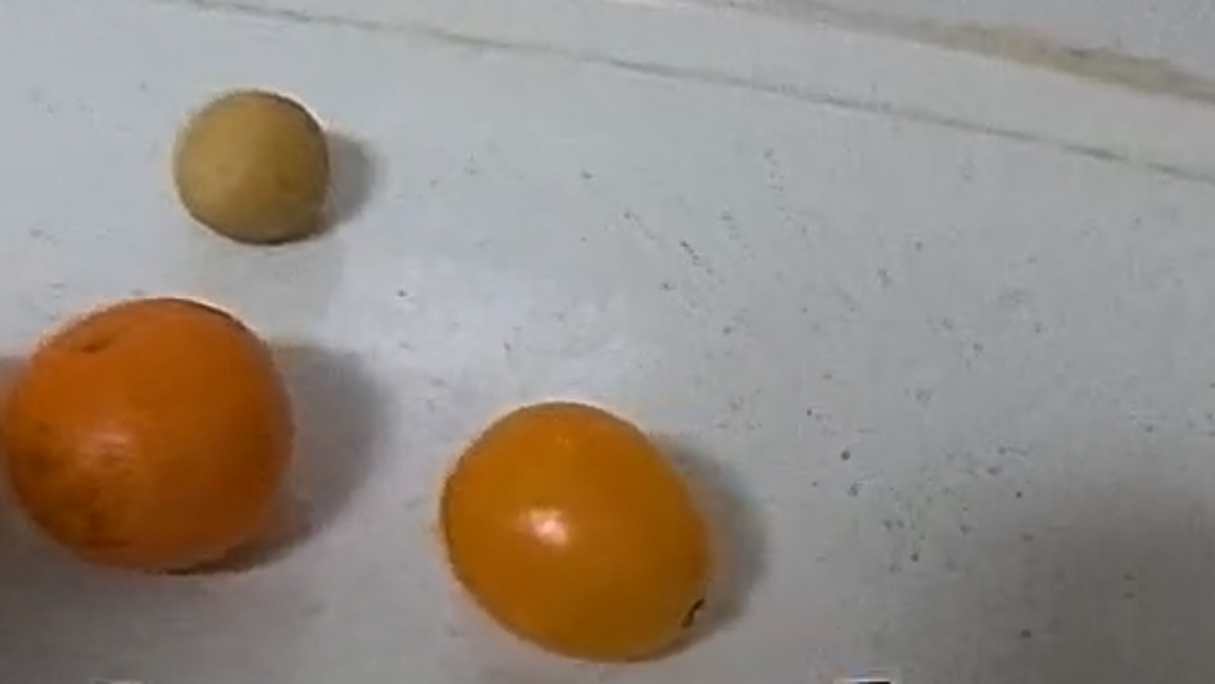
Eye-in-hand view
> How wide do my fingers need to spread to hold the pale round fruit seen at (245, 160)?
Approximately 1.0 inches.
